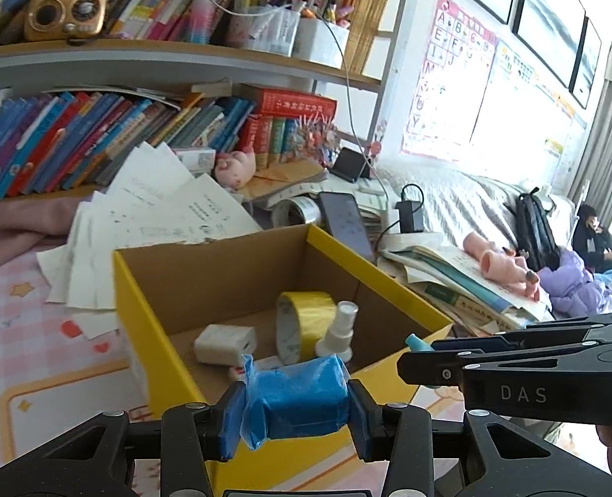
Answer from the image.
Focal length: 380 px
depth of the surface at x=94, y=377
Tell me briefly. 31.4 cm from the camera.
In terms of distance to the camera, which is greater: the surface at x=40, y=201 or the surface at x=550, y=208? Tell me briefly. I'd go with the surface at x=550, y=208.
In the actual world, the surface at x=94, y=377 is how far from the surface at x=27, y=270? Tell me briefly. Close to 25.3 cm.
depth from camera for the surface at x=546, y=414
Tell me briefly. 10.0 cm or so.
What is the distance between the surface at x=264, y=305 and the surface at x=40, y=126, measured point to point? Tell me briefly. Straight line: 53.3 cm.
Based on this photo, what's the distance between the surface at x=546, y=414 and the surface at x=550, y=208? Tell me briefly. I get 248.4 cm.
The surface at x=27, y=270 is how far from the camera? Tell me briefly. About 43.8 cm from the camera.
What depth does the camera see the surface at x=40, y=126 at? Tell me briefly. Depth: 53.7 cm.
